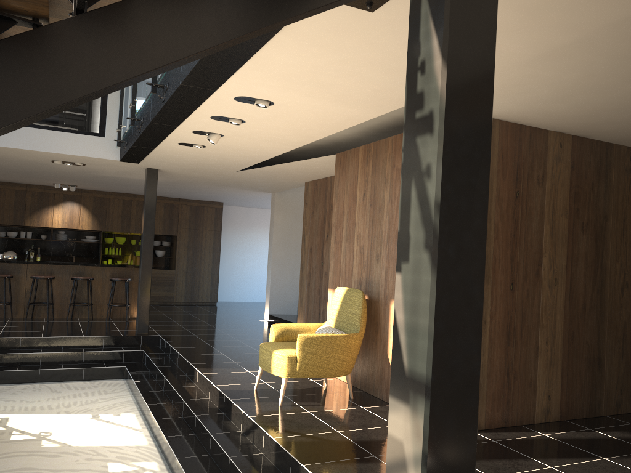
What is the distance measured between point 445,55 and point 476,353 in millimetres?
786

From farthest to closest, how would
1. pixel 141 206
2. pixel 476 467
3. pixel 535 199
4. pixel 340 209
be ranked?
1. pixel 141 206
2. pixel 340 209
3. pixel 535 199
4. pixel 476 467

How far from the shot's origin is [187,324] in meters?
10.2

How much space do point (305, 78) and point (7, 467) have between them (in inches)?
162

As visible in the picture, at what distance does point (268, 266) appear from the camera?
1154 centimetres

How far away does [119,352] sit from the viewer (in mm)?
8271

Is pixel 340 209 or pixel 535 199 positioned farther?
pixel 340 209

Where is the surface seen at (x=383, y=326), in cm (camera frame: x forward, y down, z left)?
(556, 84, -69)

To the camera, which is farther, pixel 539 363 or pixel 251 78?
pixel 539 363

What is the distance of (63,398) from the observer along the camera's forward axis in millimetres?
6855

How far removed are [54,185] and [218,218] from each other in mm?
3939

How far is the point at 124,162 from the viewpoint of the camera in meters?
8.46

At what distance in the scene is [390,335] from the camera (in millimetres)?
5440

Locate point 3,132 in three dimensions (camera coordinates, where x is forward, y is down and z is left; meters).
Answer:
(1.87, -0.38, 1.07)

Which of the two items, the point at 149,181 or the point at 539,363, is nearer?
the point at 539,363

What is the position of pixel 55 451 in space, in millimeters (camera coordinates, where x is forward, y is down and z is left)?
(5126, 1945, 2437)

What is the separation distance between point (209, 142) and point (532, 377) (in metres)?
4.08

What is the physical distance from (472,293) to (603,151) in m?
4.69

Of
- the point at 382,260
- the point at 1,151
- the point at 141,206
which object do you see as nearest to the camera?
the point at 382,260

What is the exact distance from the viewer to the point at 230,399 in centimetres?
523

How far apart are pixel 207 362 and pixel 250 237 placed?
8.92m

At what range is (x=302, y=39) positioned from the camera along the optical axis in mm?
3241

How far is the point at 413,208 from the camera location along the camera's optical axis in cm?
149
